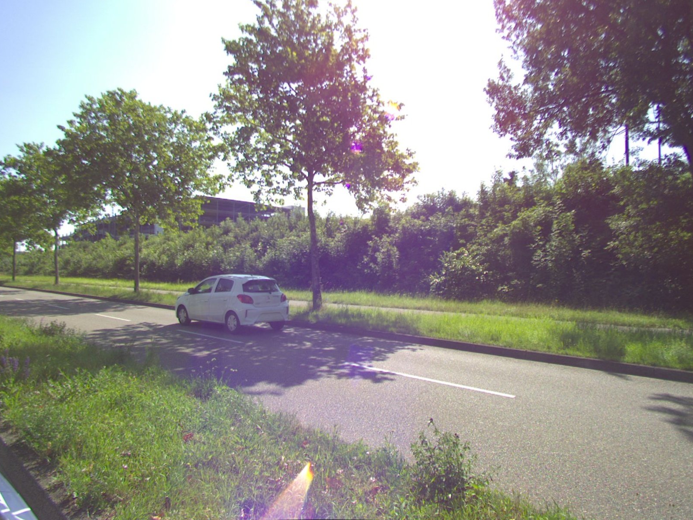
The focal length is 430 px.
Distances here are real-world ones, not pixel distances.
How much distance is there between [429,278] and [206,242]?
30.0 metres

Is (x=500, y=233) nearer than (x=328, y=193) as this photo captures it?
No

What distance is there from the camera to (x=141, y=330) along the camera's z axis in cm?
1127

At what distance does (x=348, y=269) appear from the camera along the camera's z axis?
29094mm

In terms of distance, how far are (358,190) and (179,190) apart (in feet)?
40.7

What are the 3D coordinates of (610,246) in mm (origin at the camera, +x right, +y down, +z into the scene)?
(10499, -525, 17644)

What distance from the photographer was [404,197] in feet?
54.7

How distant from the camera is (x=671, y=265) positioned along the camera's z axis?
1868 cm

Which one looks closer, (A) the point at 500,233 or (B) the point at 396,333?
(B) the point at 396,333

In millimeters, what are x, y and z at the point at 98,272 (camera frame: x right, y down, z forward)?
(-33198, 1604, 56482)

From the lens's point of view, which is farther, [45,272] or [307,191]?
[45,272]

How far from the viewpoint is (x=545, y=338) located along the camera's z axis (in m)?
8.95

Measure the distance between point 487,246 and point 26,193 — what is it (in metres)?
34.0

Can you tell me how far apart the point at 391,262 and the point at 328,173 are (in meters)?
8.77

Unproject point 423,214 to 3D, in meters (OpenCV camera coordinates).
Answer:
(5.39, -3.07, 30.43)

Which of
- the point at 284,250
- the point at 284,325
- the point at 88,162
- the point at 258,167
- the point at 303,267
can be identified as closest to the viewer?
the point at 284,325

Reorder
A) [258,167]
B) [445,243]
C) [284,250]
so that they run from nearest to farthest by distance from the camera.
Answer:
[258,167], [445,243], [284,250]

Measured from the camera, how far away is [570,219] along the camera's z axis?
21167 millimetres

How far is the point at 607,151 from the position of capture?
15522mm

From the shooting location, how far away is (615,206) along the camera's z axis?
21.7 metres

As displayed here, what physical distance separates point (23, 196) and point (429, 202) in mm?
31349

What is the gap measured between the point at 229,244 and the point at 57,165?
71.0 ft

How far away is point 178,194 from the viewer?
77.7 feet
